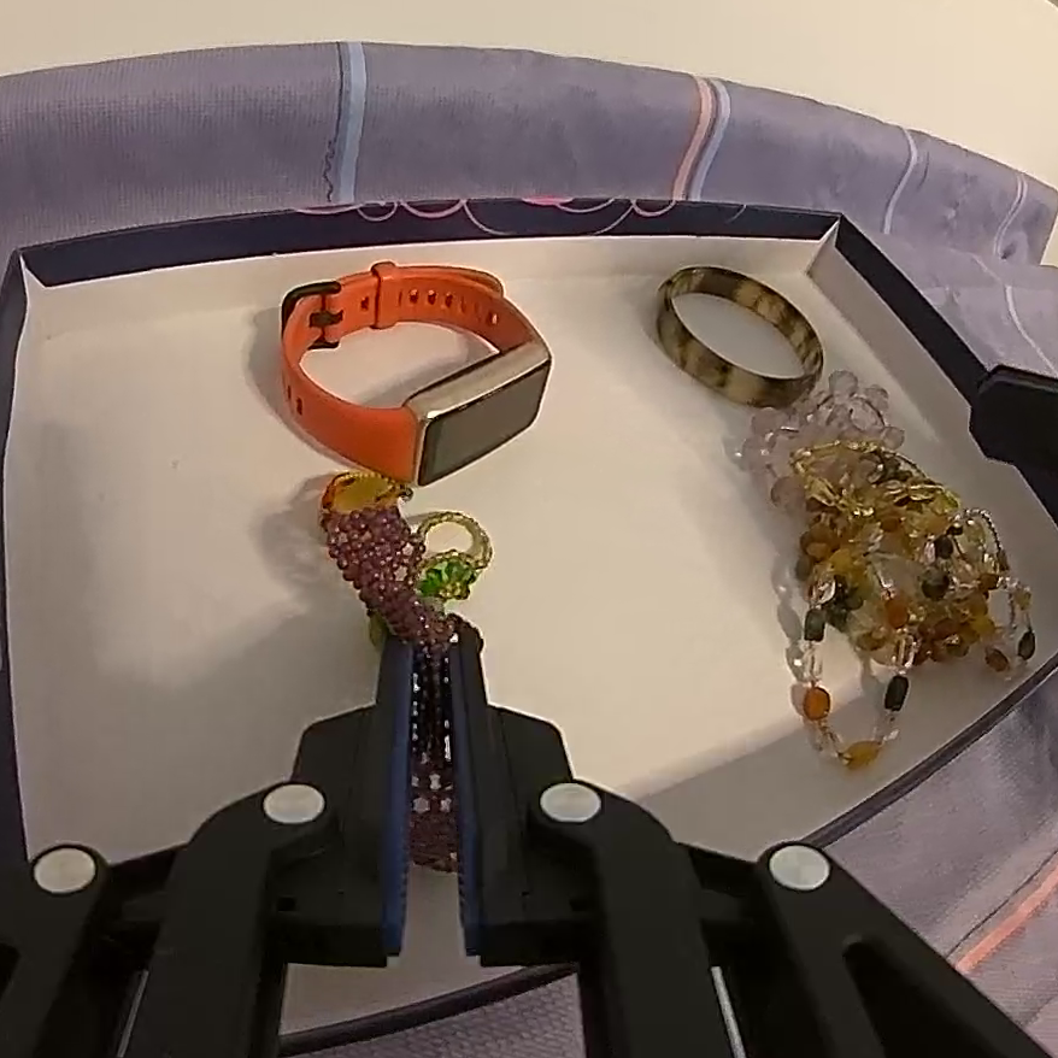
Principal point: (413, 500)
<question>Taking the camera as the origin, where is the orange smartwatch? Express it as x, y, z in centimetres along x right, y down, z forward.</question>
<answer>(1.2, -1.4, 16.4)</answer>
